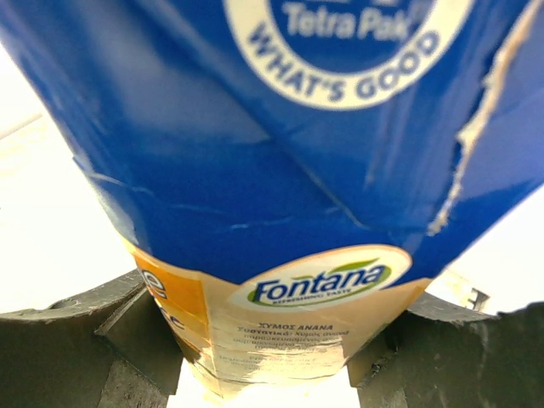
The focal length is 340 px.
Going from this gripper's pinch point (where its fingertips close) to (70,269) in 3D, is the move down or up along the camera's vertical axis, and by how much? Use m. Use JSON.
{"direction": "down", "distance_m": 0.112}

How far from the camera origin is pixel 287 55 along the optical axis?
40 millimetres

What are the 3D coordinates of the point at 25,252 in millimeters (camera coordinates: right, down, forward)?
(-511, 102, 669)

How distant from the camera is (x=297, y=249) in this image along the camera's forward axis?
2.16 inches

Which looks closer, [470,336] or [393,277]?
[470,336]

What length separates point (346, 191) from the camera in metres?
0.049

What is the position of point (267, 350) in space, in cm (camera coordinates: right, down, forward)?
(-0.3, 3.6, 8.0)

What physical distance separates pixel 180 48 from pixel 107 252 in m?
0.728

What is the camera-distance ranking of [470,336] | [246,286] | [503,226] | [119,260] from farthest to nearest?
1. [119,260]
2. [503,226]
3. [246,286]
4. [470,336]

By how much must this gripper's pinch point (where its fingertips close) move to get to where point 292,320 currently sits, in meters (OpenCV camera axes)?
(0.008, 0.006, -0.080)

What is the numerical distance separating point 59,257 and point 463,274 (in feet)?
2.623

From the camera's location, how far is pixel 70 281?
634 millimetres

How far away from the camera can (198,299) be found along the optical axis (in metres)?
0.067

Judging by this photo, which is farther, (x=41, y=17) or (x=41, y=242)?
(x=41, y=242)

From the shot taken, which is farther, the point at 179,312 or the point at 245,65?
the point at 179,312

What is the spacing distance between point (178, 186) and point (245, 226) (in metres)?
0.012

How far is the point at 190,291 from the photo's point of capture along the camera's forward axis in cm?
6.6

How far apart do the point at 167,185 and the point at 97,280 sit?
27.14 inches

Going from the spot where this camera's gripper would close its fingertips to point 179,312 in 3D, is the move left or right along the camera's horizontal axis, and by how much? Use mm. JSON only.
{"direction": "left", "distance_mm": 17}

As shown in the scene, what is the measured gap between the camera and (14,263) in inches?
25.75

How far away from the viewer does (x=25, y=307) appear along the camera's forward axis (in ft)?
1.975

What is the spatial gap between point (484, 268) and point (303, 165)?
67.2 cm

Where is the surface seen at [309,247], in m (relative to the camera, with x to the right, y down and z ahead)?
(0.005, 0.007, 0.055)

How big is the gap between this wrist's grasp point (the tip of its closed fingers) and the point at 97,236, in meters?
0.663

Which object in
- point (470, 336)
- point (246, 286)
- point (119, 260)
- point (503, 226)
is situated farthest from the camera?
point (119, 260)

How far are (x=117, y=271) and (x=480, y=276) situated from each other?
0.689 metres

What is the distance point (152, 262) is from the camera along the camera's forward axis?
0.203 ft
